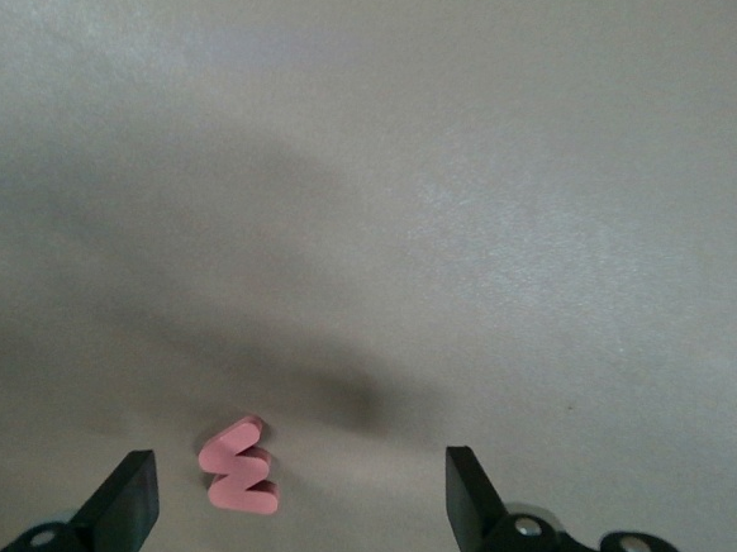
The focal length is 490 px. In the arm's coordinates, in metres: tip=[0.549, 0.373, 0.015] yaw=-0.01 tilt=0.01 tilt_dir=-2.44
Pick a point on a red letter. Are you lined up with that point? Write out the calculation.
Red letter: at (241, 469)
Going straight down, the gripper lands at: (305, 429)
Gap right in the image: about -0.024 m
Gap up in the image: about -0.012 m
Image right, in the arm's axes = (cos(yaw), sin(yaw)) = (cos(-0.01), sin(-0.01)) = (1.000, -0.010)
Image up, in the arm's axes = (-sin(yaw), cos(yaw)) = (0.010, 1.000)
Move = gap right * image right + gap up * image up = -0.024 * (1.000, -0.010) + (-0.012) * (0.010, 1.000) = (-0.024, -0.012) m
Target = tip + move = (0.549, 0.373) + (-0.024, -0.012) = (0.525, 0.361) m
Length of the move = sqrt((-0.024)^2 + (-0.012)^2) = 0.027 m
Lined up (within 0.02 m)? 0.027 >= 0.02, so no
